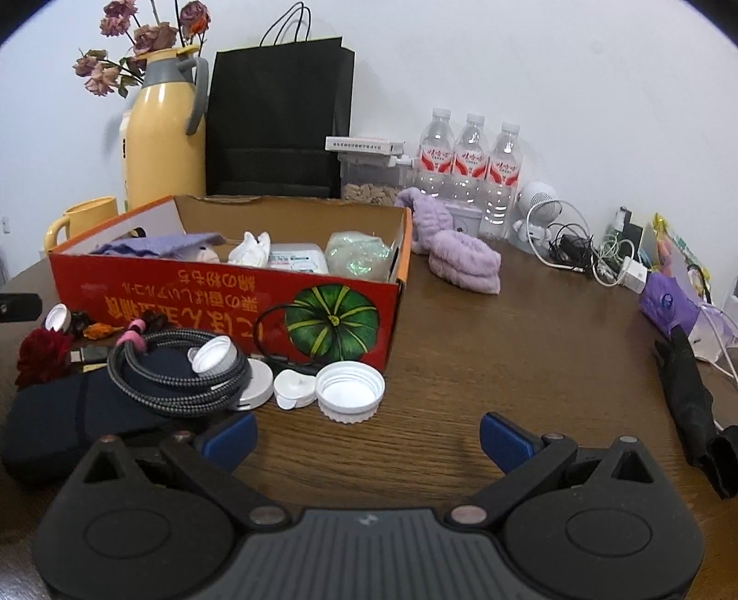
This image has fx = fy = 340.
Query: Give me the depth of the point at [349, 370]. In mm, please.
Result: 204mm
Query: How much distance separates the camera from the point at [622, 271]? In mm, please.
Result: 495mm
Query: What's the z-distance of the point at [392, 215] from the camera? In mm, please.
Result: 394mm
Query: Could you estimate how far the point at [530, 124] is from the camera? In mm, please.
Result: 507mm
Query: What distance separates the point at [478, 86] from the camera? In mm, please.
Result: 489mm
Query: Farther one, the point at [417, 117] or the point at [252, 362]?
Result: The point at [417, 117]
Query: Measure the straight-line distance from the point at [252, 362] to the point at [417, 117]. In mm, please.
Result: 558mm
